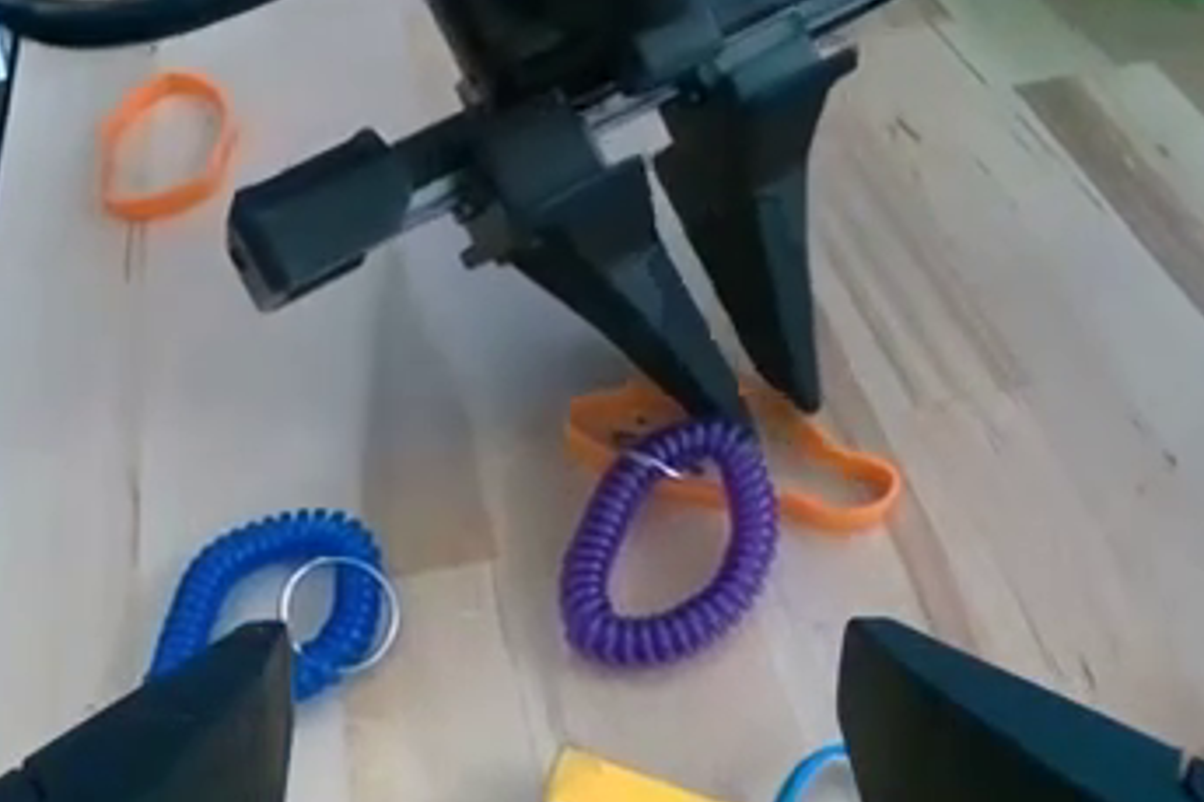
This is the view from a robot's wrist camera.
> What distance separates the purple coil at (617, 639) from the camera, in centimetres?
23.0cm from the camera.
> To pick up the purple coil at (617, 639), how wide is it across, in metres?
Something like 0.042m.
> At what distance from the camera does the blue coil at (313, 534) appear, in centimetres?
Looks like 25.3cm.
